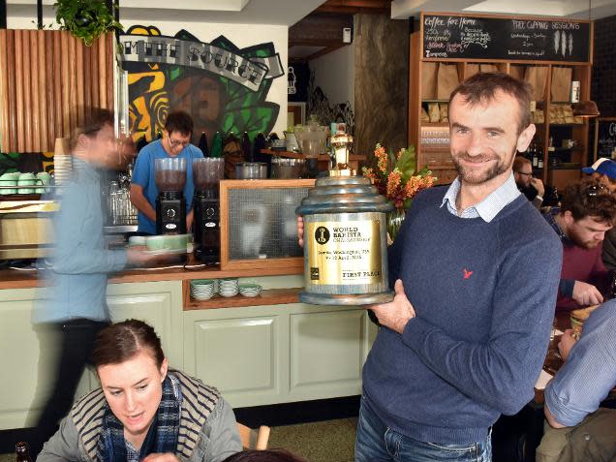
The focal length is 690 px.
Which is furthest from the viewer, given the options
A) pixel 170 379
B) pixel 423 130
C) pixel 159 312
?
pixel 423 130

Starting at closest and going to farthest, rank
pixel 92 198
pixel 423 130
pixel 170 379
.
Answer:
pixel 170 379, pixel 92 198, pixel 423 130

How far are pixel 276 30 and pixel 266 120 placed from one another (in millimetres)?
1129

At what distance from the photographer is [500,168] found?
1.57 meters

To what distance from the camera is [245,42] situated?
8.64 m

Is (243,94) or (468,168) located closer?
(468,168)

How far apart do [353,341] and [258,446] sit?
2.17 metres

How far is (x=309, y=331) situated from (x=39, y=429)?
1.53 m

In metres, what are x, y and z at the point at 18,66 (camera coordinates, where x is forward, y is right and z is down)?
(4.24, -1.78, -1.02)

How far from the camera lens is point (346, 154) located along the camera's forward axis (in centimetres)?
174

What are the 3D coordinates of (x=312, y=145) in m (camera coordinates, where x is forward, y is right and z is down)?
(4.20, 0.03, -0.52)

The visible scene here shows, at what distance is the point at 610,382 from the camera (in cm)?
197

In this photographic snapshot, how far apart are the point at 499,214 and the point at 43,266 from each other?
7.97 feet

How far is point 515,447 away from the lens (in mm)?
2789

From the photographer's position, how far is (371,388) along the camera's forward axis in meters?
1.83

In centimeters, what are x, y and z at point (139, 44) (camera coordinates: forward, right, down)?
(831, -203, -226)

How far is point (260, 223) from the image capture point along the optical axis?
12.5 feet

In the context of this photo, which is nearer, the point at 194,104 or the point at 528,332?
the point at 528,332

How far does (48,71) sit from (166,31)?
4.41 m

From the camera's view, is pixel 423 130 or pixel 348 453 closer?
pixel 348 453

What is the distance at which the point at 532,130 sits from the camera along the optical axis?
5.22 ft

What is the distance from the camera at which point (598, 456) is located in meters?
2.35

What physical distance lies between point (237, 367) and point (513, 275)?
2634 mm
